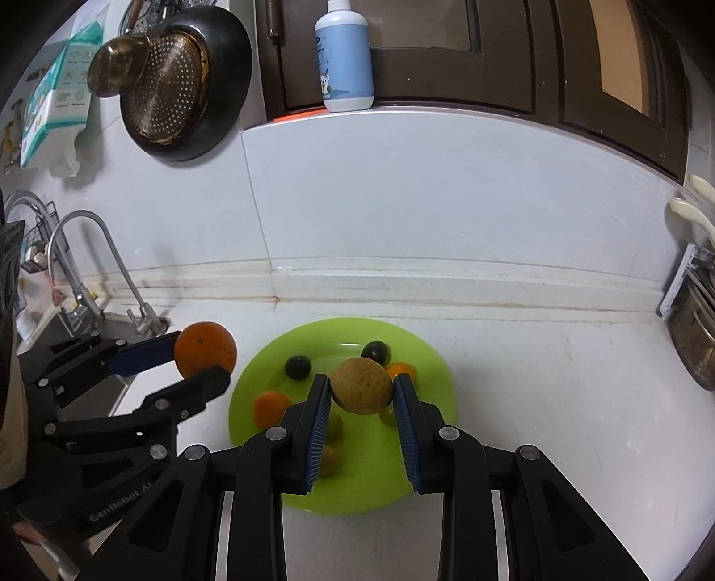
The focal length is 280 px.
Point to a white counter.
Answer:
[559, 402]

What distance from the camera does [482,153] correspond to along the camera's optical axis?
0.244 meters

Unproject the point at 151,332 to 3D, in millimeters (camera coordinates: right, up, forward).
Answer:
(-350, -43, 360)

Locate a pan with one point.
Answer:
(179, 90)

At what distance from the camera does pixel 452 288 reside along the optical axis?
0.347 metres

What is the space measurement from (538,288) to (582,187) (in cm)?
15.5

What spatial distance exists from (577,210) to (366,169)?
10.76 inches

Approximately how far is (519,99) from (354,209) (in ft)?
0.891

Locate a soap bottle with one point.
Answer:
(344, 54)

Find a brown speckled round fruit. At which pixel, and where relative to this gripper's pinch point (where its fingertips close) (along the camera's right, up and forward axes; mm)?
(361, 385), offset (-1, 6, -25)

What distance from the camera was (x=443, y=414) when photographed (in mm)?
224

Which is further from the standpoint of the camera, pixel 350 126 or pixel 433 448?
pixel 350 126

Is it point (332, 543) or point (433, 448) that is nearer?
point (433, 448)

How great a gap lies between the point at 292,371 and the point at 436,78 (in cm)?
38.3

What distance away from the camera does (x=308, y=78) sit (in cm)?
25.7

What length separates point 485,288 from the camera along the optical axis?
1.112ft

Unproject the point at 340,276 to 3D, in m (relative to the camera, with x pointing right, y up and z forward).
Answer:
(-0.027, 0.041, 0.361)

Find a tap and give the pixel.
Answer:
(118, 257)

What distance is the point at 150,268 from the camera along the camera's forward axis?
1.356ft

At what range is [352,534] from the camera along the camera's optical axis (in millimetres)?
161

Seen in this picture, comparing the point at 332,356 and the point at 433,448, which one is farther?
the point at 332,356

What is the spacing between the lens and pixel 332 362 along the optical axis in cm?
29.4
